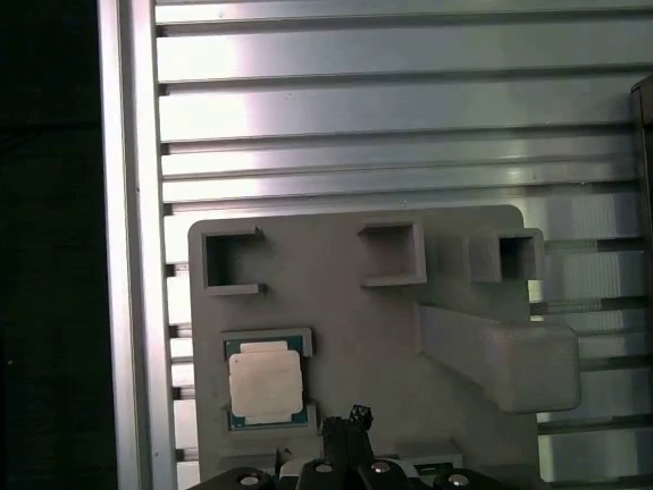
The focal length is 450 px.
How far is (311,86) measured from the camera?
305 millimetres

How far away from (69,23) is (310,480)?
135.7 cm

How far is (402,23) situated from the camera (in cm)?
30.9

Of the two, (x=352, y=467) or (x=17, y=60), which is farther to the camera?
(x=17, y=60)

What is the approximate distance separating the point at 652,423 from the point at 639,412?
11 mm

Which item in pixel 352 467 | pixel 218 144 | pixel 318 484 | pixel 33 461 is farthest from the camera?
pixel 33 461

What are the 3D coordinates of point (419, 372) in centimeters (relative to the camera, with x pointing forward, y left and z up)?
(28.7, -6.0, -8.2)

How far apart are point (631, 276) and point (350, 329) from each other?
195 mm

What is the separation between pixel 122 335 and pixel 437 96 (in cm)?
26.1

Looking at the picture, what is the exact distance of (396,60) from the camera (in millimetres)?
306

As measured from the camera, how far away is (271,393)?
10.49 inches

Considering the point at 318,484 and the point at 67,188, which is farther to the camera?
the point at 67,188

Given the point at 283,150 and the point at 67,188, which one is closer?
the point at 283,150

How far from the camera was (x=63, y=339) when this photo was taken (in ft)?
3.572

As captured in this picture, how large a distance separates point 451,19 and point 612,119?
0.424 ft

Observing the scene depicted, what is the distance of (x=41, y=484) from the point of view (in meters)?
1.063

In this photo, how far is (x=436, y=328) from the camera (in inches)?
9.82

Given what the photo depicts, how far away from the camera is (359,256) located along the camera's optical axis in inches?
11.41

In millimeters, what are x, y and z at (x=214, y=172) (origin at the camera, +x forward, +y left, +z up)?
(297, 74, 47)

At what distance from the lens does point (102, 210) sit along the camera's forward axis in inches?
43.83

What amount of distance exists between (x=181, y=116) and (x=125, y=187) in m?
0.060

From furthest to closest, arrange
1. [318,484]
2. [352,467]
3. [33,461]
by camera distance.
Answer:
[33,461] → [352,467] → [318,484]

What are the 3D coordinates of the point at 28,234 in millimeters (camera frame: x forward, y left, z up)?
(1104, 747, 27)
